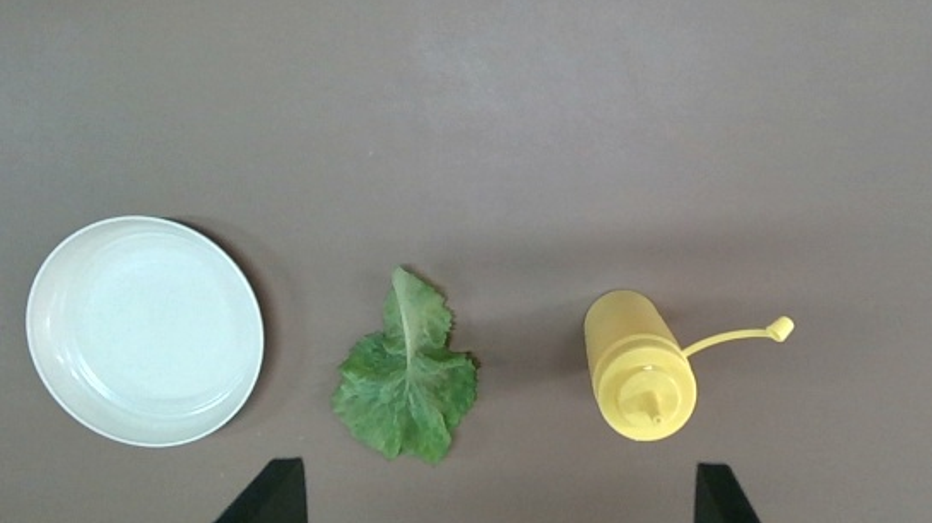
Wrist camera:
Q1. Do you know how wide the cream-white plate is? (in centimeters) Digits only.
A1. 19.9

Q2. Estimate how far from the lens the cream-white plate is. (in centimeters) Digits only.
A2. 56.7

Q3. What's the depth of the yellow squeeze bottle in this frame? (in centimeters) Digits only.
A3. 39.8

